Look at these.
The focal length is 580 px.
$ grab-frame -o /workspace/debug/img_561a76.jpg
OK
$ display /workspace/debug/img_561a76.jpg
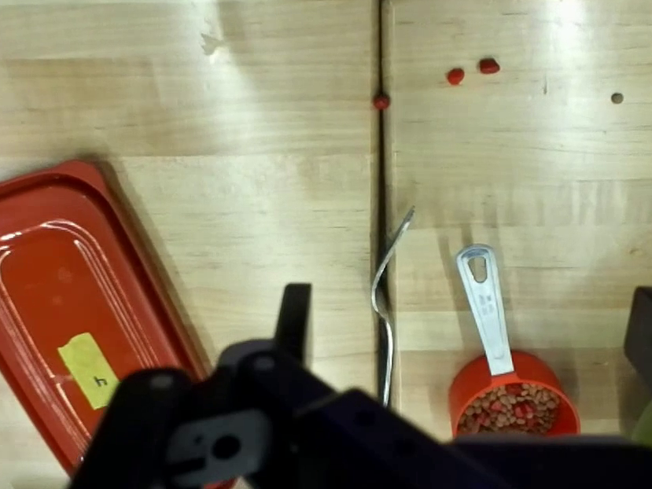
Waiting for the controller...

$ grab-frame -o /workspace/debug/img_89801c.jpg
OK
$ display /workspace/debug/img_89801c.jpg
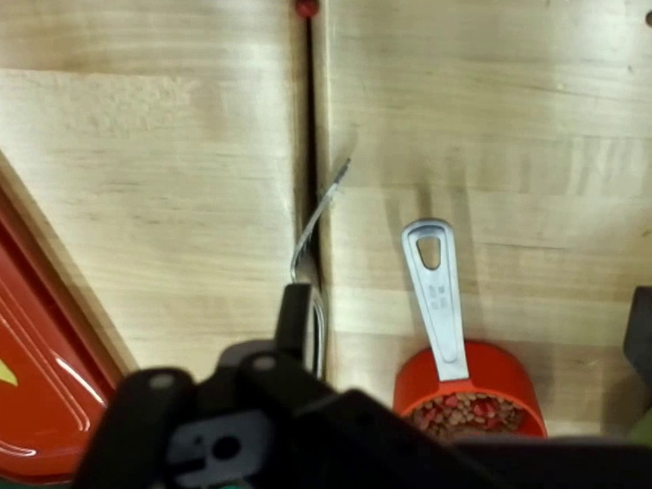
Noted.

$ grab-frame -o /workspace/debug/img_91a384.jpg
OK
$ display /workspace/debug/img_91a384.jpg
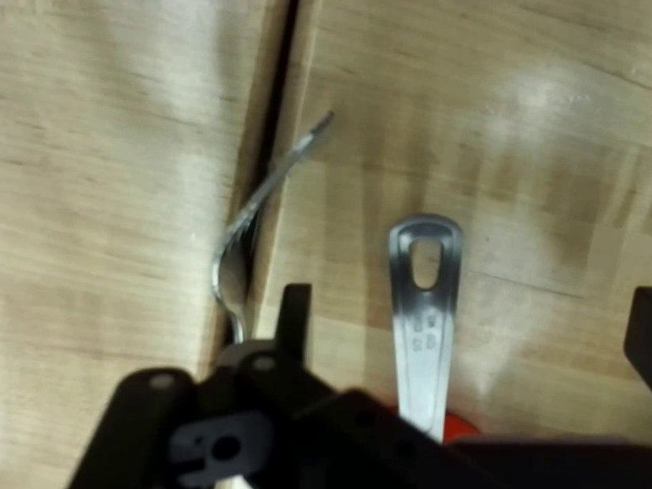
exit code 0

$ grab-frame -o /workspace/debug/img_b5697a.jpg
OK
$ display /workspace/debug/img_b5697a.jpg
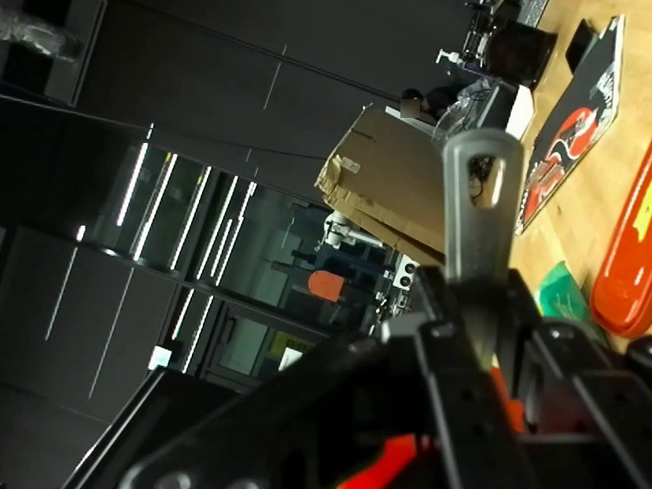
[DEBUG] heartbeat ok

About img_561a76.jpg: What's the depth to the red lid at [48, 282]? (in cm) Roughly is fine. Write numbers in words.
thirty-four centimetres

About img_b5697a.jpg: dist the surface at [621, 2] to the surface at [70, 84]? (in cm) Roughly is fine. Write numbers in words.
four hundred eighty-nine centimetres

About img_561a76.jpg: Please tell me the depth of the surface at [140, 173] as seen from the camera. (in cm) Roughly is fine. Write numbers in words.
thirty-three centimetres

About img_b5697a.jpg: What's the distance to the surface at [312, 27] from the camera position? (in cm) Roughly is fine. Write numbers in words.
four hundred eighty-five centimetres

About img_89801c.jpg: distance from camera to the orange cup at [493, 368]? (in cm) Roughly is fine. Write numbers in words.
twenty-six centimetres

